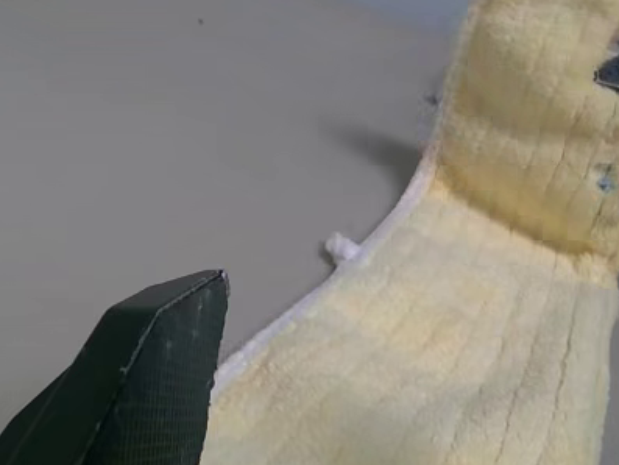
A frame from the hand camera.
Q1. depth of the spot at pixel (410, 200)
Give it in centimeters.
A1. 31.1cm

Q2. Determine whether the spot at pixel (385, 442) is positioned at a distance of less than 10cm from the camera. Reply YES or NO.
A2. NO

Q3. camera-to-spot at pixel (440, 442) minus camera-to-spot at pixel (201, 365), in centimeters?
A3. 8.1cm

Q4. What's the difference between how far the spot at pixel (552, 202) is and how far the spot at pixel (164, 456) is from the camera, in centimeters?
A4. 21.9cm

Q5. I'd like the distance from the camera to the spot at pixel (315, 342). Give it in centimeters.
A5. 20.6cm

Q6. Determine the distance from the spot at pixel (440, 442) to the spot at pixel (385, 442). Give it in centimeters.
A6. 1.7cm

